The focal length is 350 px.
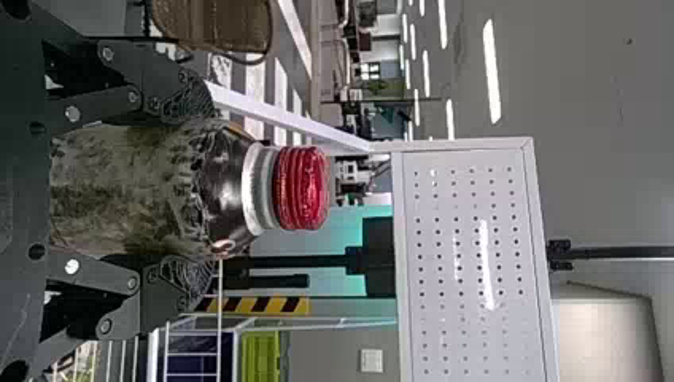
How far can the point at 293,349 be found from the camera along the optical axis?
2000 mm

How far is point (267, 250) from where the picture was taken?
224.1cm

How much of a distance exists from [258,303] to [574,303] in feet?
5.92

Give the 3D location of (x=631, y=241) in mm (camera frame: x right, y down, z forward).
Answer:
(1743, 305, 2015)

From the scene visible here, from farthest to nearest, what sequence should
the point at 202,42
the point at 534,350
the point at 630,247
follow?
the point at 202,42
the point at 630,247
the point at 534,350

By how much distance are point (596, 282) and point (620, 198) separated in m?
0.57

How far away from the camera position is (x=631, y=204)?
6.676 ft

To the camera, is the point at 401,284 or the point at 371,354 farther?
the point at 371,354

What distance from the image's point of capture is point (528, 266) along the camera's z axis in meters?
0.44

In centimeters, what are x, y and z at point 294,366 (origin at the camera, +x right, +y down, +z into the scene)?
(-24.5, 102.5, 198.2)

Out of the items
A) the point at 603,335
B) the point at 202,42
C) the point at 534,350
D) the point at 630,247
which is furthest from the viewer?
the point at 603,335

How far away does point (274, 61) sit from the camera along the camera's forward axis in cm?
420.7

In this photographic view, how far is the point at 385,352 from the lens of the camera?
1.92 metres

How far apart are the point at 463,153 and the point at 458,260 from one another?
0.468 feet

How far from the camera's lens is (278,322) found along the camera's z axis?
6.486 feet

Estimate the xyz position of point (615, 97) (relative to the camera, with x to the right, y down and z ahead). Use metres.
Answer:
(1.795, -0.590, 2.193)

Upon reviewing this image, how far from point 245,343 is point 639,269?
2237mm

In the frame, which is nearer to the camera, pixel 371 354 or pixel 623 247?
pixel 623 247

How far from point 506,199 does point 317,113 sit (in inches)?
247.55

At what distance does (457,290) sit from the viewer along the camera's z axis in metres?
0.44

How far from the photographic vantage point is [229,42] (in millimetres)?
1596

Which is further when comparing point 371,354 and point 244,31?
point 371,354

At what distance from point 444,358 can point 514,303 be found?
113 mm
